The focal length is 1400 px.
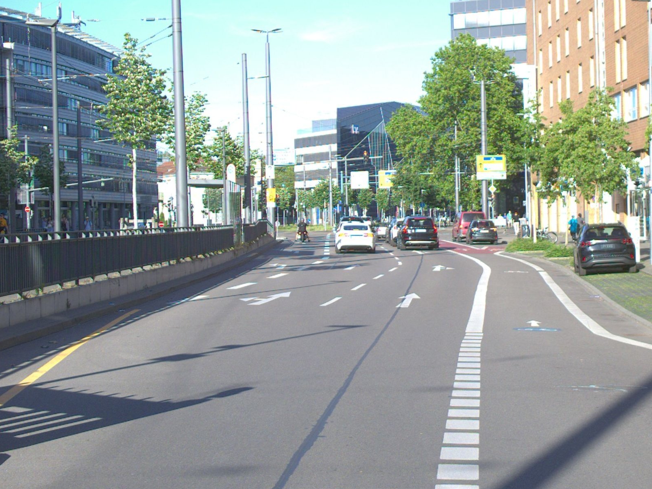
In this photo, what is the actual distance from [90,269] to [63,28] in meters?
4.24

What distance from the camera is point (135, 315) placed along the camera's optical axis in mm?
24456

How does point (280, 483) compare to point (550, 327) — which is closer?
point (280, 483)

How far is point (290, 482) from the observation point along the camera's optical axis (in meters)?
8.46

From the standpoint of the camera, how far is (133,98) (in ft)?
118

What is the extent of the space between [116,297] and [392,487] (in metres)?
18.7

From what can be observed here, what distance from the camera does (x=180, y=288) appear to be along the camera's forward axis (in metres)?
32.0

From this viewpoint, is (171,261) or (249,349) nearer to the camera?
(249,349)

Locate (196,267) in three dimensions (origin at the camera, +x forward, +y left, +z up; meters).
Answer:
(37.92, 3.51, -0.62)

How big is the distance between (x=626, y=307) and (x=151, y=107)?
1335 cm

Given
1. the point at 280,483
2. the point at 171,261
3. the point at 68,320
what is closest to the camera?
the point at 280,483

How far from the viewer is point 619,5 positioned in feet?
252

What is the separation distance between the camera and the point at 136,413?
37.5 feet

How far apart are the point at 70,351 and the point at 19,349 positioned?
2.01 feet

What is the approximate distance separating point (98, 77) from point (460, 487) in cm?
3438

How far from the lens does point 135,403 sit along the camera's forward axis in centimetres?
1208

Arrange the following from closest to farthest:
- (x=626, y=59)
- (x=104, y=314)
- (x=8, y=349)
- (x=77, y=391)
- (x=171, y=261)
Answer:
1. (x=77, y=391)
2. (x=8, y=349)
3. (x=104, y=314)
4. (x=171, y=261)
5. (x=626, y=59)

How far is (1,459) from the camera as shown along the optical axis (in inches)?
360

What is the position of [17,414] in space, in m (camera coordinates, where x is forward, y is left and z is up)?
(11.46, 2.51, -1.37)

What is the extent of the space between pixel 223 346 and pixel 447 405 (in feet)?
21.6

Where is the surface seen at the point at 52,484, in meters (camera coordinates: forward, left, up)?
(8.38, 1.63, -1.42)

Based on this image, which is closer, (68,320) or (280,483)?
(280,483)

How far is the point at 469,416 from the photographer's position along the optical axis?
1151 centimetres
